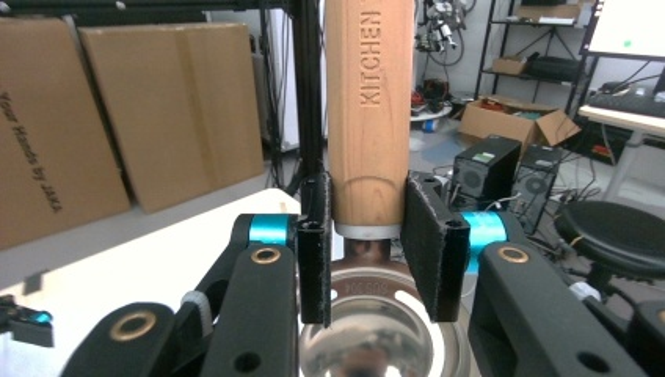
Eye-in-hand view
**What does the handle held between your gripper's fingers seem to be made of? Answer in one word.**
Wood

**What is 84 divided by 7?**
84 divided by 7 is 12.

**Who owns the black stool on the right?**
I can't tell from the photo who owns the stool.

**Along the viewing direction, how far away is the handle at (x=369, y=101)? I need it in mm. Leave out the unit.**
95

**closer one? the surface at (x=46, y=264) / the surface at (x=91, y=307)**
surface at (x=91, y=307)

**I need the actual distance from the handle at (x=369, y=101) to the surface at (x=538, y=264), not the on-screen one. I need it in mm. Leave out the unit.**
57

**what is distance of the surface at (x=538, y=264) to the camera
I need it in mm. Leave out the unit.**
63

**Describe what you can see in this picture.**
Two black gripper fingers hold a utensil upright over a shiny metal bowl, with cardboard boxes, a stool and cluttered equipment in the room behind.

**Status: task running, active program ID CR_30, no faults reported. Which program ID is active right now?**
The active program is CR_30.

